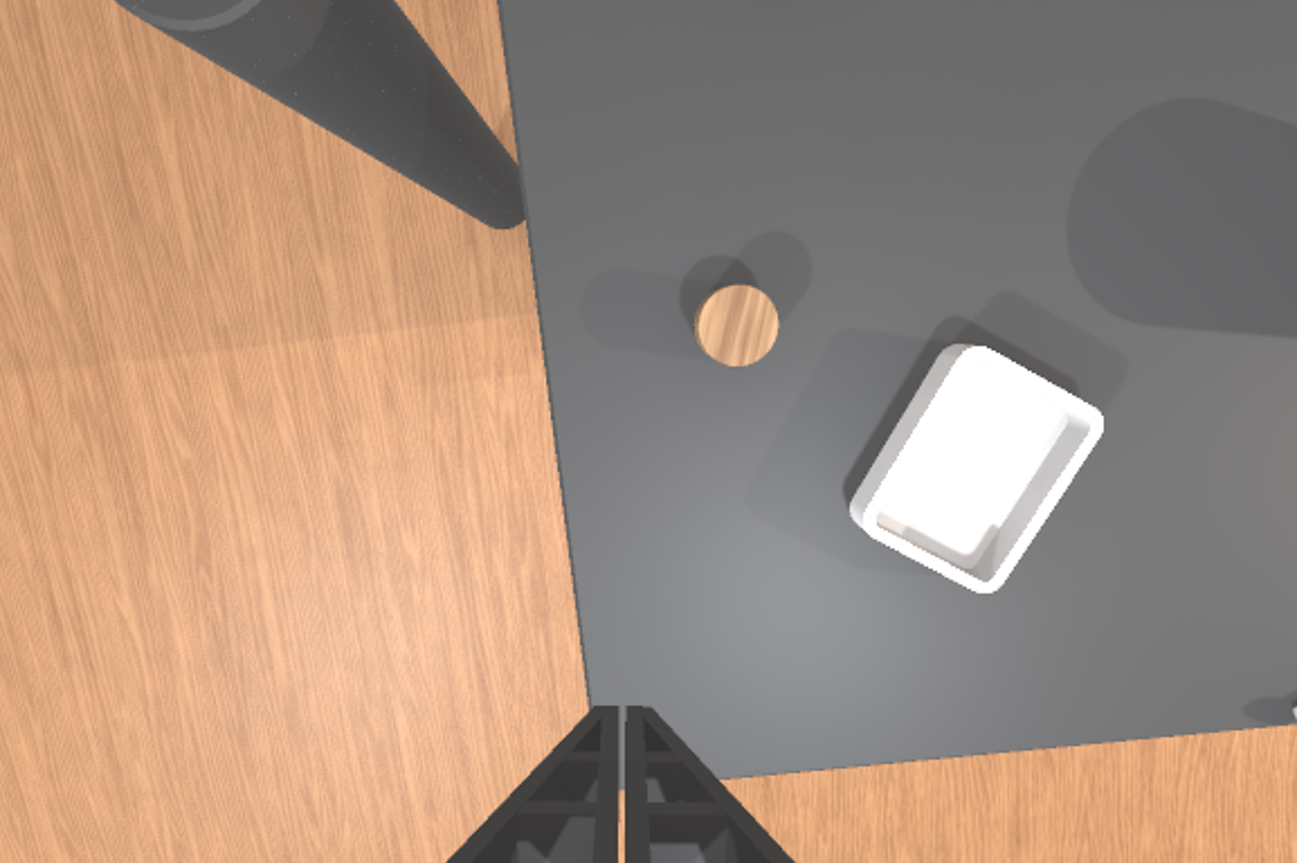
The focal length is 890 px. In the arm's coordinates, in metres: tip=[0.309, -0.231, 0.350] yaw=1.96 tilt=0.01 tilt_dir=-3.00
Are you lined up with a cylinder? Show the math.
Cylinder: at (736, 324)
Where the gripper would land: (622, 436)
Error right in the image ≈ 0.047 m
Error up in the image ≈ 0.052 m
Image right, in the arm's axes = (cos(yaw), sin(yaw)) = (cos(1.96), sin(1.96)) = (-0.379, 0.925)
Image up, in the arm's axes = (-sin(yaw), cos(yaw)) = (-0.925, -0.379)
Move = error right * image right + error up * image up = 0.047 * (-0.379, 0.925) + 0.052 * (-0.925, -0.379) = (-0.066, 0.024) m
Goal = tip + move = (0.309, -0.231) + (-0.066, 0.024) = (0.243, -0.207) m
Length of the move = sqrt((-0.066)^2 + 0.024^2) = 0.070 m
Lined up (within 0.02 m)? 0.070 >= 0.02, so no
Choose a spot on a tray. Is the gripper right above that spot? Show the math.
Tray: at (974, 466)
Where the gripper would land: (622, 436)
Error right in the image ≈ 0.162 m
Error up in the image ≈ -0.013 m
Image right, in the arm's axes = (cos(yaw), sin(yaw)) = (cos(1.96), sin(1.96)) = (-0.379, 0.925)
Image up, in the arm's axes = (-sin(yaw), cos(yaw)) = (-0.925, -0.379)
Move = error right * image right + error up * image up = 0.162 * (-0.379, 0.925) + (-0.013) * (-0.925, -0.379) = (-0.049, 0.155) m
Goal = tip + move = (0.309, -0.231) + (-0.049, 0.155) = (0.260, -0.076) m
Length of the move = sqrt((-0.049)^2 + 0.155^2) = 0.163 m
Lined up (within 0.02 m)? 0.163 >= 0.02, so no
